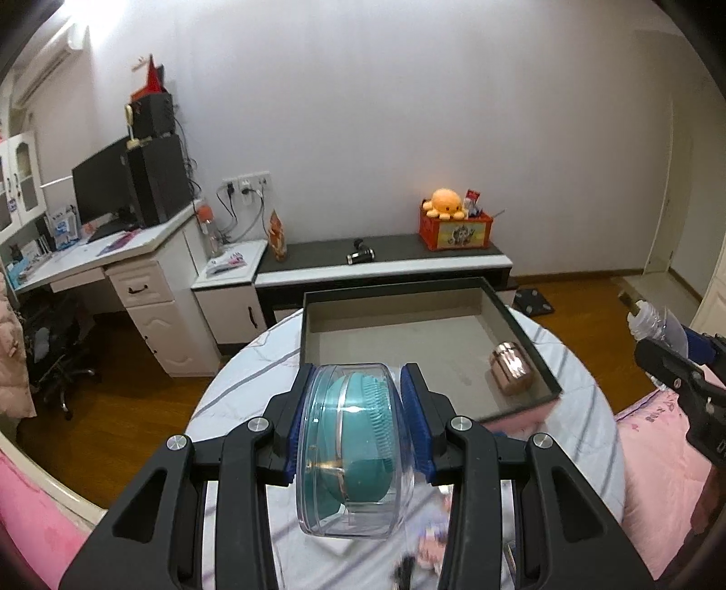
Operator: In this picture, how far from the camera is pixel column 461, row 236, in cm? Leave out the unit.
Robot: 124.1
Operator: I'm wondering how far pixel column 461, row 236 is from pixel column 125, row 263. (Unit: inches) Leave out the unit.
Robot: 57.4
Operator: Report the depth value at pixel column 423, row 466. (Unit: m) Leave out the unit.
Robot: 0.068
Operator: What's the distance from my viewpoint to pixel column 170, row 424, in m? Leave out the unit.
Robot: 0.969
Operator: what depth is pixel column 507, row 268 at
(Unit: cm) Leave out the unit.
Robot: 118.0
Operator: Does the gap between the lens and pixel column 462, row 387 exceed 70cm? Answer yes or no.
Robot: no
